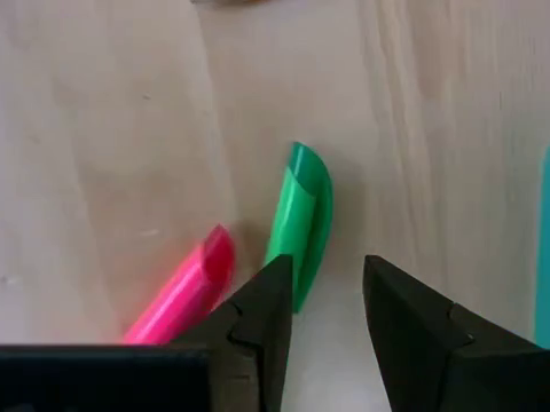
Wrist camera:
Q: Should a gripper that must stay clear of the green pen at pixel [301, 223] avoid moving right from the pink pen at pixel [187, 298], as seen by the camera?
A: yes
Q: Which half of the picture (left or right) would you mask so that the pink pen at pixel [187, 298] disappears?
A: left
